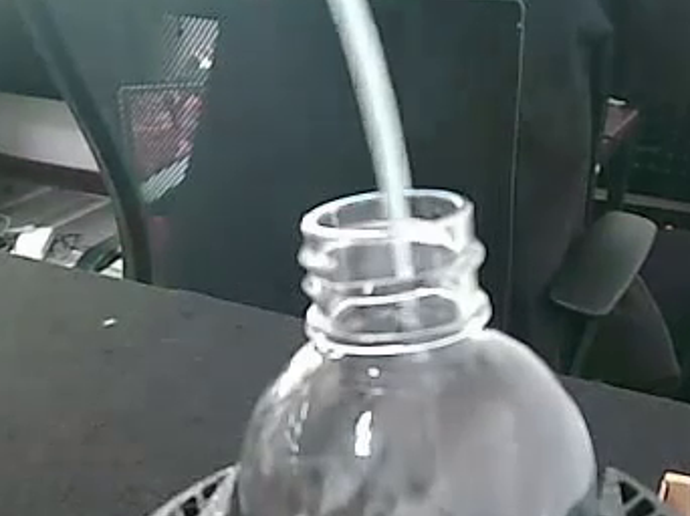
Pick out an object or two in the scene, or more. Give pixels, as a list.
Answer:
- long dip tube [348, 45]

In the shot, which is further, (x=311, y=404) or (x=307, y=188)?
(x=307, y=188)

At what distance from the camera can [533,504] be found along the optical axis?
5.03 inches

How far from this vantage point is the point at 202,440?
0.47m

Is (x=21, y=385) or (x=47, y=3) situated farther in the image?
(x=47, y=3)

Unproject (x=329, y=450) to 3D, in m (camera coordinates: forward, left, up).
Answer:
(0.129, 0.002, -0.028)

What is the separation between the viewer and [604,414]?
488 mm

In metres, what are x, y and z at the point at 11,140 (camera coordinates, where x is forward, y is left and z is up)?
(2.568, 0.916, 0.320)

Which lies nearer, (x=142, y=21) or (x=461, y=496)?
(x=461, y=496)

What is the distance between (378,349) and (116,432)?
14.72 inches

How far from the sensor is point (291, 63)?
2.548 ft

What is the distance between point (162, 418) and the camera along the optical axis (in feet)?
1.58

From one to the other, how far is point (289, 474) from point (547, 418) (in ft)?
0.13

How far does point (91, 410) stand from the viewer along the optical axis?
1.610 ft

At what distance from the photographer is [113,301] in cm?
60.1

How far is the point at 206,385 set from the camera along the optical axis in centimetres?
51.0

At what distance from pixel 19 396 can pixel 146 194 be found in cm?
43.5

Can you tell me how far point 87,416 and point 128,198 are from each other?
1.536 ft
